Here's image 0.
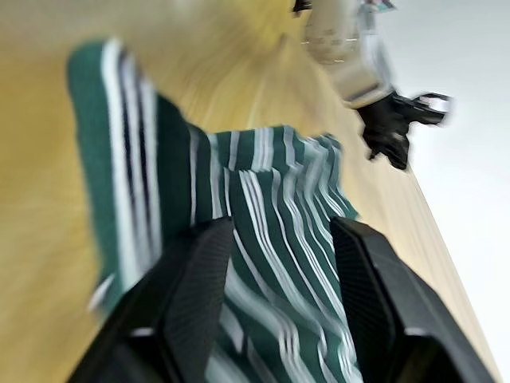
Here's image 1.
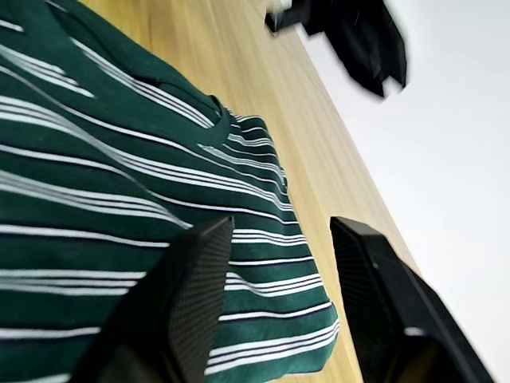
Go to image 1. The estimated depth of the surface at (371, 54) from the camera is 17.5 cm.
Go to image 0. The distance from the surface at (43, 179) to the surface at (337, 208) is 26.5 cm.
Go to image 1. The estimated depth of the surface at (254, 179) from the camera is 25.2 cm.
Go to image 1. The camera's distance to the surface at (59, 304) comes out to 10.7 cm.
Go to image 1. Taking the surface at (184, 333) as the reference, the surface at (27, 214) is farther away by 4.6 cm.
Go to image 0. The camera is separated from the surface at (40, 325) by 8.0 cm.
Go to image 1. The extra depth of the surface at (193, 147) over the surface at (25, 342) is 11.6 cm.
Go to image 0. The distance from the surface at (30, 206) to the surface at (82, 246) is 2.3 cm.
